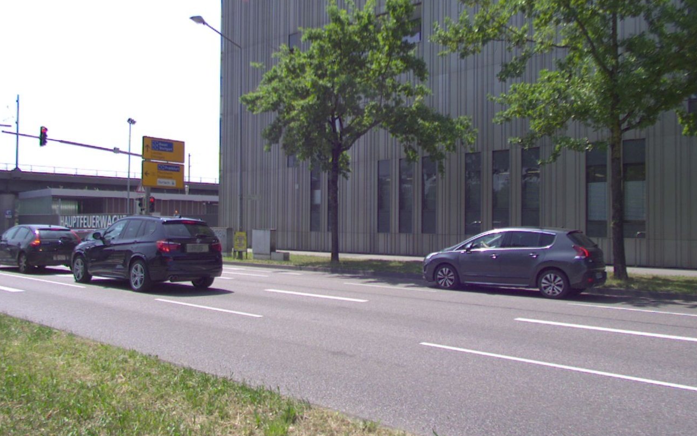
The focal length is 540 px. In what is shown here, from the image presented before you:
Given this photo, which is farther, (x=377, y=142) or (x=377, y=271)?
(x=377, y=142)

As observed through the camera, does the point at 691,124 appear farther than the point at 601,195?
No

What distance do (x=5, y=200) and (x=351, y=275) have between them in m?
55.5

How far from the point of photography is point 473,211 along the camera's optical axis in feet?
81.8

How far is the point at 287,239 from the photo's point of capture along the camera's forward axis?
32.0 m

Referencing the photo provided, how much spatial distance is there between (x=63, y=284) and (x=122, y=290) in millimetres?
1955

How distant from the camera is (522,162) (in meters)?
23.6

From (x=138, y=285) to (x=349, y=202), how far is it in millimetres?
18417

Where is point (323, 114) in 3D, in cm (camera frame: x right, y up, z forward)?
(-90, 352, 1891)

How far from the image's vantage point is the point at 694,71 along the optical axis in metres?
15.4

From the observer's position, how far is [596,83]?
15175 millimetres

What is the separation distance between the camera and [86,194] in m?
54.4

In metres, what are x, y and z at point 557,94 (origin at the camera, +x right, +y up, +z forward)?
(5.97, 3.44, 15.85)

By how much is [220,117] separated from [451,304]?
2843 centimetres

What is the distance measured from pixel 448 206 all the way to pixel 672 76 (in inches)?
460

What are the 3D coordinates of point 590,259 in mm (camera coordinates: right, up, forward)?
(5135, -852, 11841)

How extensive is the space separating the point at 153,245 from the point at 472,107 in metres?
17.6

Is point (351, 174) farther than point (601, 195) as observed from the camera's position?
Yes

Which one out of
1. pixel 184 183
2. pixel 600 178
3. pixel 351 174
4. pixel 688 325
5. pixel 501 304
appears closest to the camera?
pixel 688 325

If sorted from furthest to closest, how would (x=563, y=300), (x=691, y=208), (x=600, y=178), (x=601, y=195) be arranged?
1. (x=600, y=178)
2. (x=601, y=195)
3. (x=691, y=208)
4. (x=563, y=300)

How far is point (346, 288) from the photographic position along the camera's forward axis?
13.8m

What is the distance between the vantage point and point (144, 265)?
11.5 m

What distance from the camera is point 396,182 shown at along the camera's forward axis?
2746 centimetres
